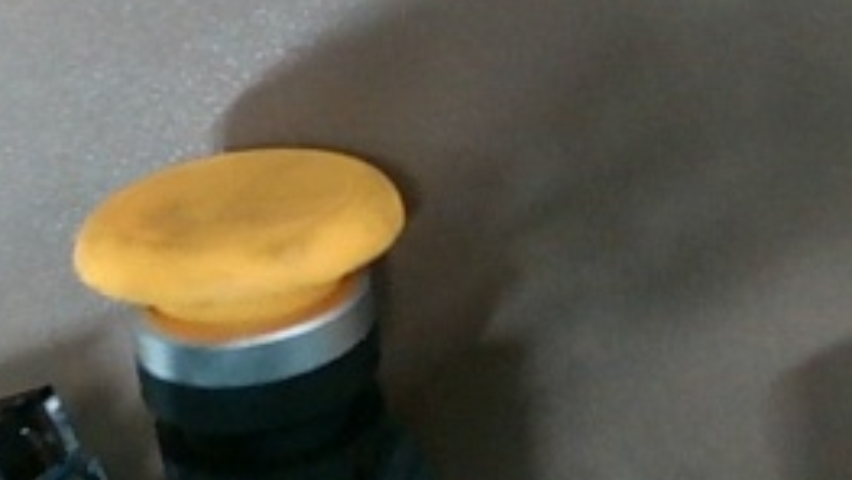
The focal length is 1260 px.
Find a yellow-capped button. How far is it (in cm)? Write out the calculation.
Location: (244, 241)
Edge pixels: (89, 282), (400, 204)
Size in the image = sqrt((400 - 89)**2 + (282 - 204)**2) = 321 px
Physical size ~ 3.6 cm
Distance from the camera = focal length * physical size / size in the image = 1260 * 3.6 / 321 = 14.1 cm
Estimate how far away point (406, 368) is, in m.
0.171
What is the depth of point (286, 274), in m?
0.138
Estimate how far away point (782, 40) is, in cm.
14.5
